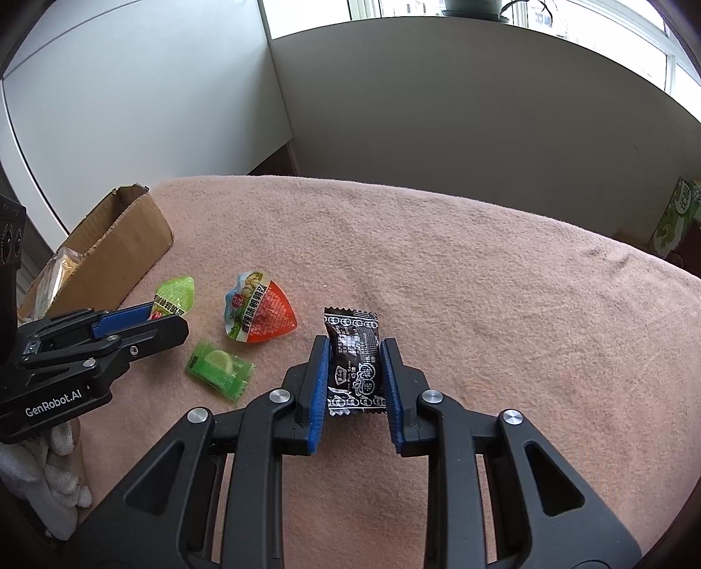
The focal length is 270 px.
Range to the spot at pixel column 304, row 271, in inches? 6.9 inches
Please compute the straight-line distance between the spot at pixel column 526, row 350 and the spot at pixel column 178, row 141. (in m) 0.592 meters
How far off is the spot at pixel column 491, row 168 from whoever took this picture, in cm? 53.8 centimeters
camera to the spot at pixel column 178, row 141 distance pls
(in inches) 15.5 inches
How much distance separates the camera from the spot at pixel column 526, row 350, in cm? 11.7 centimeters
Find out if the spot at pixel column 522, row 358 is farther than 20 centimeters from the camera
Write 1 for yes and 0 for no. 0
